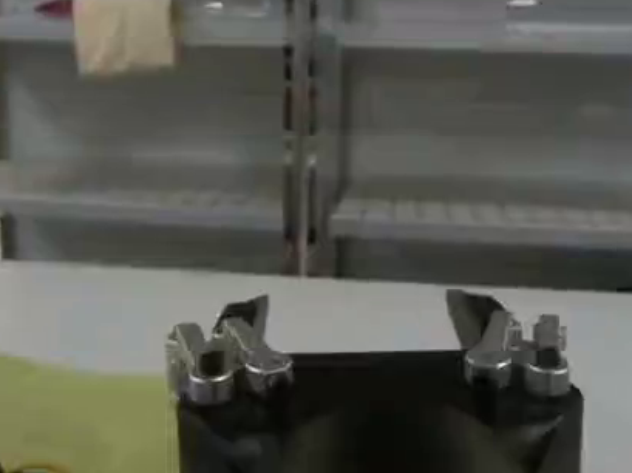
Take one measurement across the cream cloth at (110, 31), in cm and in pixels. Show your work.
True size ≈ 19.6 cm
Edges: (74, 34), (171, 28)
Apparent size = sqrt((171 - 74)^2 + (34 - 28)^2) = 97 px
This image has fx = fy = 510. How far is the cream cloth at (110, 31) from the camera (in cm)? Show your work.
Distance from the camera = focal length * true size / apparent size = 510 * 19.6 / 97 = 103.1 cm
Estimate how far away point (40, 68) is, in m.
1.398
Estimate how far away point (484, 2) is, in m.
1.279
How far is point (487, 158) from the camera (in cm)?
134.6
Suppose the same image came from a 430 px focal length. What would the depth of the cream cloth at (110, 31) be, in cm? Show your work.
Distance from the camera = focal length * true size / apparent size = 430 * 19.6 / 97 = 86.9 cm
